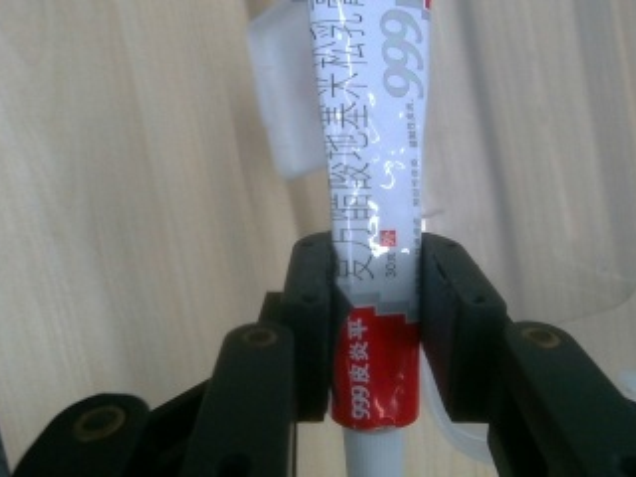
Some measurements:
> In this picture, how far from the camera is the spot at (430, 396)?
Roughly 26.3 cm
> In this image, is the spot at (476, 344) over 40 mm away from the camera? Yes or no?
Yes
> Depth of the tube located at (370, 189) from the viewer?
Roughly 8.9 cm
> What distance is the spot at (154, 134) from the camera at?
Roughly 23.5 cm
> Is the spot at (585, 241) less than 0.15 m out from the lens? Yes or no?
No
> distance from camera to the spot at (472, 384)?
Roughly 7.6 cm
